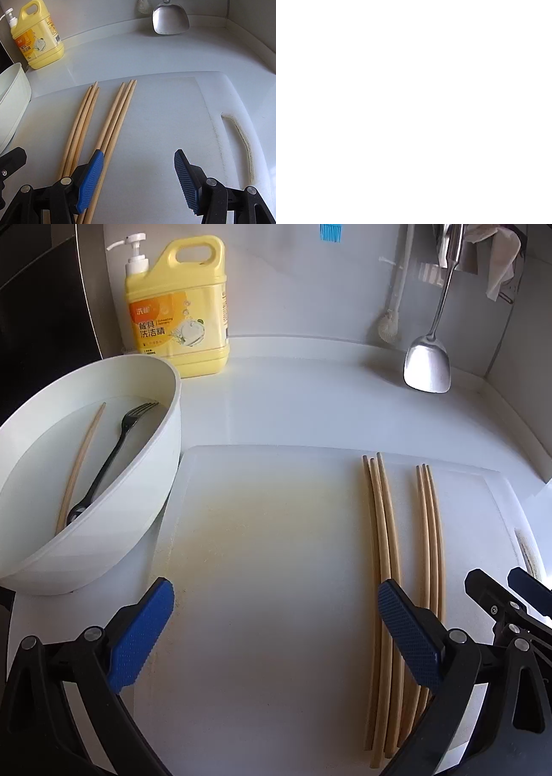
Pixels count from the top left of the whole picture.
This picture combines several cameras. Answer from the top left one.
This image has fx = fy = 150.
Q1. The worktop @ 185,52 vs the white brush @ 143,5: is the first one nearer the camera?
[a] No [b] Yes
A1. b

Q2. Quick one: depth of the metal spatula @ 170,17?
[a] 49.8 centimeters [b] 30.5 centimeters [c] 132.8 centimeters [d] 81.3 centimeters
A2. b

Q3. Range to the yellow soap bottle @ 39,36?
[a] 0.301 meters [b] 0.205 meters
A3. a

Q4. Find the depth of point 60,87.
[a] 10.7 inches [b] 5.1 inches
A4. a

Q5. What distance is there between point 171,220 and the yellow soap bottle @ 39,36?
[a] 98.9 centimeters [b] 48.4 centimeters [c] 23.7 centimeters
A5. b

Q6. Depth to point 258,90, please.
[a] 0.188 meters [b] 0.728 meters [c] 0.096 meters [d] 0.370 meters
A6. a

